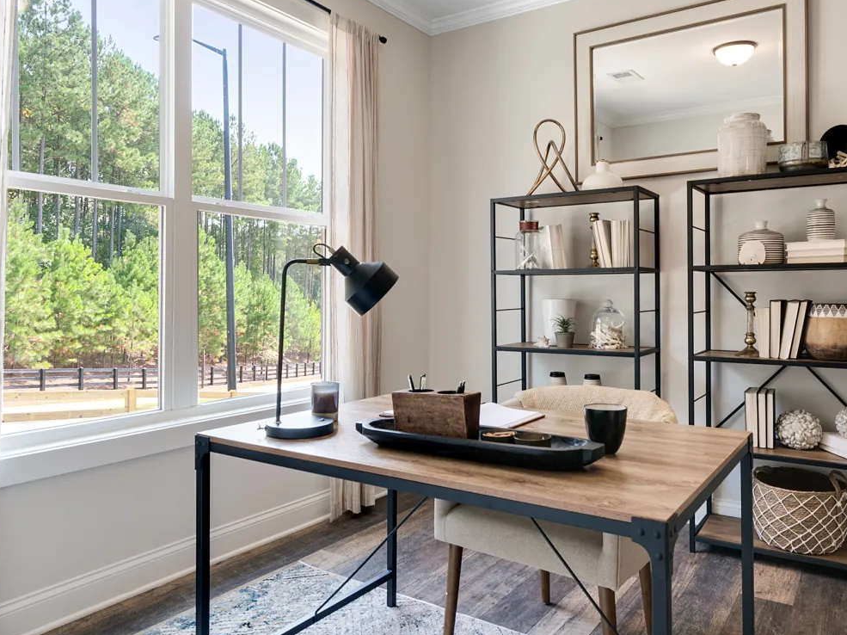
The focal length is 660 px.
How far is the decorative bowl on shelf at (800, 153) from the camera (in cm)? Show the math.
Endpoints: (777, 160), (829, 157)
Actual size ≈ 21.3 cm
Apparent size = √((829 - 777)² + (160 - 157)²) = 52 px
Depth = focal length · actual size / apparent size = 660 · 21.3 / 52 = 270.3 cm
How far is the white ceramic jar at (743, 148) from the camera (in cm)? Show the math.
Endpoints: (742, 112), (742, 175)
Actual size ≈ 27.0 cm
Apparent size = 175 - 112 = 63 px
Depth = focal length · actual size / apparent size = 660 · 27.0 / 63 = 282.9 cm
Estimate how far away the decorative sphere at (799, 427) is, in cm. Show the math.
Endpoints: (776, 429), (822, 429)
Actual size ≈ 19.9 cm
Apparent size = 822 - 776 = 46 px
Depth = focal length · actual size / apparent size = 660 · 19.9 / 46 = 285.5 cm
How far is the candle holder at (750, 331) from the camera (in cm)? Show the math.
Endpoints: (755, 292), (748, 357)
Actual size ≈ 29.6 cm
Apparent size = √((755 - 748)² + (357 - 292)²) = 65 px
Depth = focal length · actual size / apparent size = 660 · 29.6 / 65 = 300.6 cm
